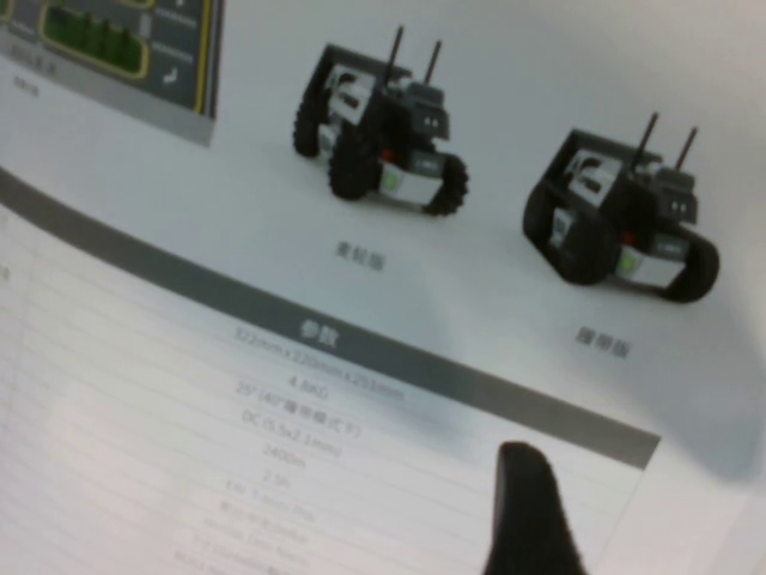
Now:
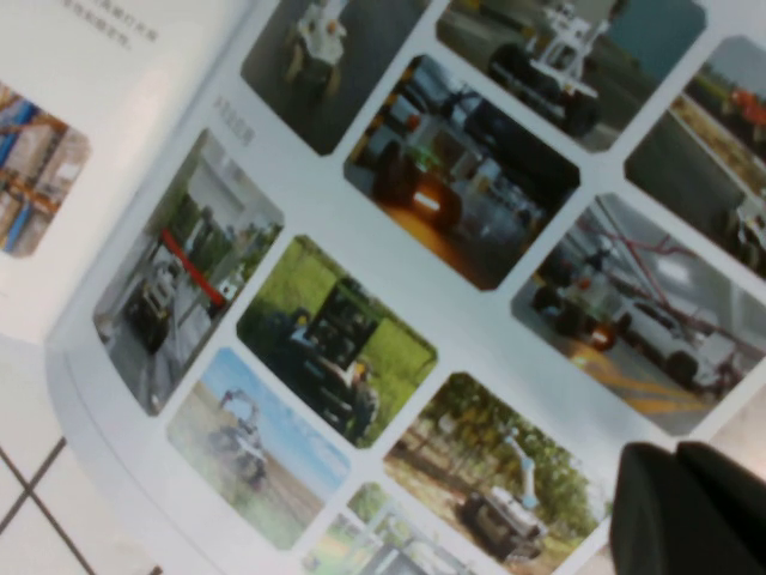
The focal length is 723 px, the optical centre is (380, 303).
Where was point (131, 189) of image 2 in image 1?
out of view
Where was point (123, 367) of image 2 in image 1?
out of view
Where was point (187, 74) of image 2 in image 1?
out of view
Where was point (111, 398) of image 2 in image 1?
out of view
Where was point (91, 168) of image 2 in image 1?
out of view
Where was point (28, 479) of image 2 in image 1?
out of view
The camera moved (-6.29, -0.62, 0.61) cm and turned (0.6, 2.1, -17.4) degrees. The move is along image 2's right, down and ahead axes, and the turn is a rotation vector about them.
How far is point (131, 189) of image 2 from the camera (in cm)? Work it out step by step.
In image 1: out of view, so can't triangulate
Depth by eye ≈ 19.5 cm
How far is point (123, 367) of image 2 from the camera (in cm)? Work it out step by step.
In image 1: out of view, so can't triangulate
Depth by eye ≈ 18.0 cm
